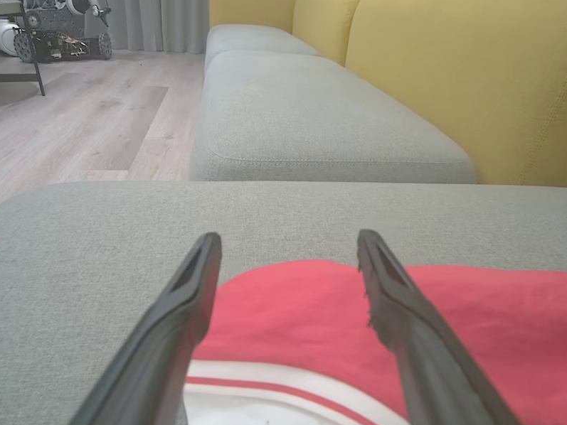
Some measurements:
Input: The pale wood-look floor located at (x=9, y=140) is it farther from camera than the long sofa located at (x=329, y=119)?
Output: Yep.
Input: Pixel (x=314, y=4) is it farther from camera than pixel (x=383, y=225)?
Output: Yep.
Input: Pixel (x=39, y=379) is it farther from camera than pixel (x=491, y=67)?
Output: Nope.
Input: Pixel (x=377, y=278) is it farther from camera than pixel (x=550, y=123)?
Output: Nope.
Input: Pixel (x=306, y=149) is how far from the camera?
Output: ~630 millimetres.
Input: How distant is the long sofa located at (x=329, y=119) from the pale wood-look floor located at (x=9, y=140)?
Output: ~1380 millimetres.
